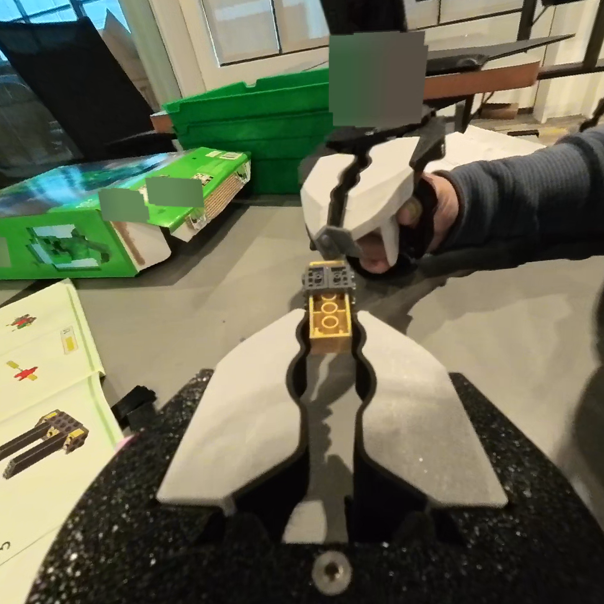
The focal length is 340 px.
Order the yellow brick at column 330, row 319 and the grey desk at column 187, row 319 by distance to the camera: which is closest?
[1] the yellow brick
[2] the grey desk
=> [1] the yellow brick
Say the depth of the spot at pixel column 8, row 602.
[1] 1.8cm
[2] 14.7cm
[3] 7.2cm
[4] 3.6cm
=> [2] 14.7cm
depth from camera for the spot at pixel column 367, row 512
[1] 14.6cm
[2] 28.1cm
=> [1] 14.6cm
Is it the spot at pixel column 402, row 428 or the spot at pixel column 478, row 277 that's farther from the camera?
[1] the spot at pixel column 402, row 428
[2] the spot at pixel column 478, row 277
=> [2] the spot at pixel column 478, row 277
